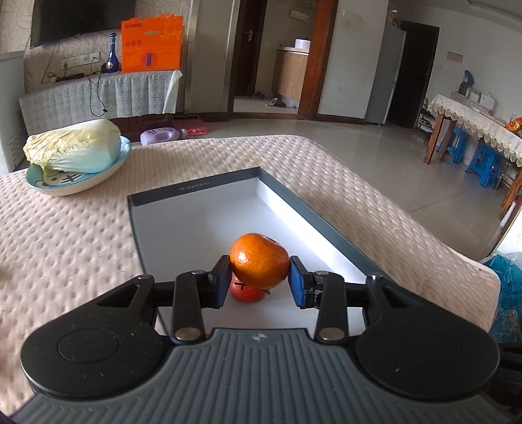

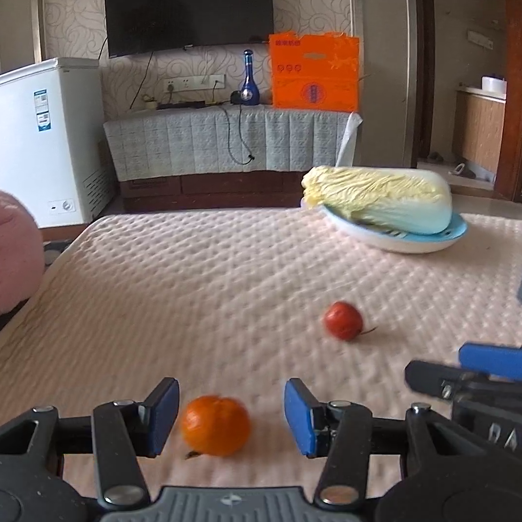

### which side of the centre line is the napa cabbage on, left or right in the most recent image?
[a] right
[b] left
a

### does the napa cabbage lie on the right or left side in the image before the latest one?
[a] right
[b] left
b

